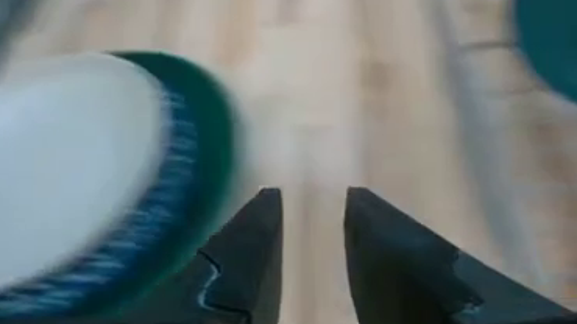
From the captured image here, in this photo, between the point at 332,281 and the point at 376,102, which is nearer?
the point at 332,281

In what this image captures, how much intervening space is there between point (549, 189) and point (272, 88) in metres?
0.219

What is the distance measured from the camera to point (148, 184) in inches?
12.38

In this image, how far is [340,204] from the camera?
34.1cm

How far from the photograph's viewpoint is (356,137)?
1.225ft

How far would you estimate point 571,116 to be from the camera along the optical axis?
350mm

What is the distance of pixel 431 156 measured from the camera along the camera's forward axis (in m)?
0.352

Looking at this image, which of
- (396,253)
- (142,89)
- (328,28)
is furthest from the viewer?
(328,28)

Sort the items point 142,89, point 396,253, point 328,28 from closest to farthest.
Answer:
point 396,253
point 142,89
point 328,28

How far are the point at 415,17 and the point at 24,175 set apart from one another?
34.0 centimetres

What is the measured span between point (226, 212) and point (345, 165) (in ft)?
0.296

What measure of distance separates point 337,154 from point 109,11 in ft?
1.084

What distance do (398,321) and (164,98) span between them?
0.316m

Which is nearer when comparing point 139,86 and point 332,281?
point 332,281

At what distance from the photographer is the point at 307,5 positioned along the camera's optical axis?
19.02 inches

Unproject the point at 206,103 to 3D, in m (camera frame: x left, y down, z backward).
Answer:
(0.061, -0.044, -0.375)

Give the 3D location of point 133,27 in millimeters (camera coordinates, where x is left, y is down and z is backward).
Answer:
(160, -139, -514)

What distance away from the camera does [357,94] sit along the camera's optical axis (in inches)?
15.73

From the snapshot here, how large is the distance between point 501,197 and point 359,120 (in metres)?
0.114

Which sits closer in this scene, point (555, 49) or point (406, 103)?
point (555, 49)

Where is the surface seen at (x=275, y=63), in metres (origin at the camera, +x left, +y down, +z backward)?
(0.012, -0.087, -0.440)

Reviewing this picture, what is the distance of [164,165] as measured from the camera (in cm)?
32.7

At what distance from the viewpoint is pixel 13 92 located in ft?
1.267
